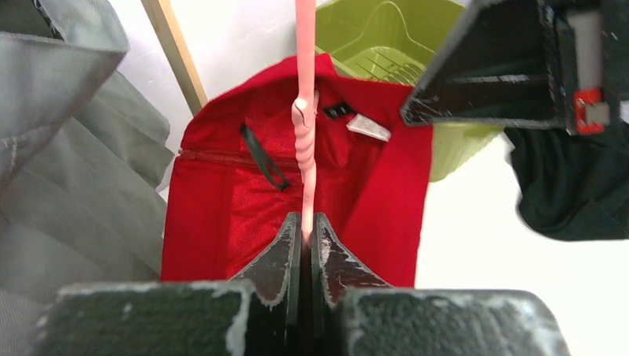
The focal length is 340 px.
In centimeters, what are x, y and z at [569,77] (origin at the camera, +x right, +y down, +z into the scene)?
(9.5, -3.8, 12.6)

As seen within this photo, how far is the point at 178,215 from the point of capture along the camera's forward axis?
0.834 ft

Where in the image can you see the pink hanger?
(305, 81)

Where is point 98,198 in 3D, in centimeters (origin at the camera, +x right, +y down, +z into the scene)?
(-19.0, 1.8, 29.7)

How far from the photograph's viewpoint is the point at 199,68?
54.1 centimetres

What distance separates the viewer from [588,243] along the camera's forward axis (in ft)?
1.674

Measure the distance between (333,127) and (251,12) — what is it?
432mm

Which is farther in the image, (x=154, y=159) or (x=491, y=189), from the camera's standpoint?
(x=491, y=189)

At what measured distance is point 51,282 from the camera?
188 millimetres

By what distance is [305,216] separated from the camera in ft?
0.423

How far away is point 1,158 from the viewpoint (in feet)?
0.445

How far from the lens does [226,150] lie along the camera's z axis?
25.5cm

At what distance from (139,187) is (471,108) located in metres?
0.383

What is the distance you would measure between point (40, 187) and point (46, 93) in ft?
0.370

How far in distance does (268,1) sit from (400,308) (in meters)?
0.616

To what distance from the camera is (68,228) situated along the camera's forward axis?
0.233 m

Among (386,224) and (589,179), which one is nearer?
(386,224)
